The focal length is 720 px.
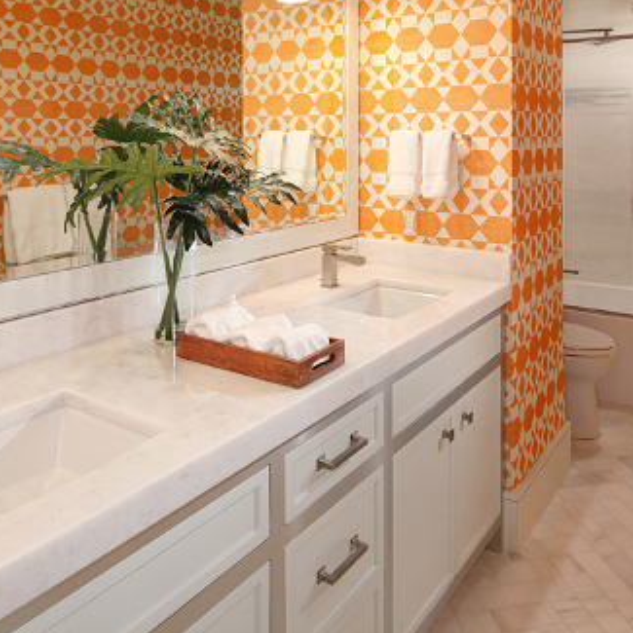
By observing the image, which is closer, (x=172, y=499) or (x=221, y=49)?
(x=172, y=499)

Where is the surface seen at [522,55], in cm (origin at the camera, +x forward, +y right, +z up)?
(246, 73, 93)

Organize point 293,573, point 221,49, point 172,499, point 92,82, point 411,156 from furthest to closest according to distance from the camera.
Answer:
point 411,156
point 221,49
point 92,82
point 293,573
point 172,499

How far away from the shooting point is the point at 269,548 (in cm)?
135

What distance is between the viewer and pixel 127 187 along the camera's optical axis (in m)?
1.75

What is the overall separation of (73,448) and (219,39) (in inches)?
51.2

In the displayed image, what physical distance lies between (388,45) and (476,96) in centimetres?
42

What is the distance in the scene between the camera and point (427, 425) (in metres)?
1.96

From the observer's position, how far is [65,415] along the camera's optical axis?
145 centimetres

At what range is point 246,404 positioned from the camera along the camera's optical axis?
1381 mm

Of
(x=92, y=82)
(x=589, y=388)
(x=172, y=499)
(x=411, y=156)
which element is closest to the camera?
(x=172, y=499)

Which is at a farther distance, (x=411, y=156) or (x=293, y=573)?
(x=411, y=156)

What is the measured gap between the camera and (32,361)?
5.45ft

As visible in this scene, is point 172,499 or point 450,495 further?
point 450,495

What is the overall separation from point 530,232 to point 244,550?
1794 mm

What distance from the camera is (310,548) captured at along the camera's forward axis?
1.48m

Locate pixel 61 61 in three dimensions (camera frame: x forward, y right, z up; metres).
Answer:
(1.67, -0.59, 0.60)

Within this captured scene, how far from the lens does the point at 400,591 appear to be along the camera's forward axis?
1896mm

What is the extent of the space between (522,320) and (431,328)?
0.85 metres

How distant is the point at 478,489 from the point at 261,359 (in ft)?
3.78

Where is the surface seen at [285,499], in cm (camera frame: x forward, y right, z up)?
(139, -6, -34)

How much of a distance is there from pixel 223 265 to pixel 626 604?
5.47ft

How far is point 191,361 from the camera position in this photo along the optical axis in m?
1.66
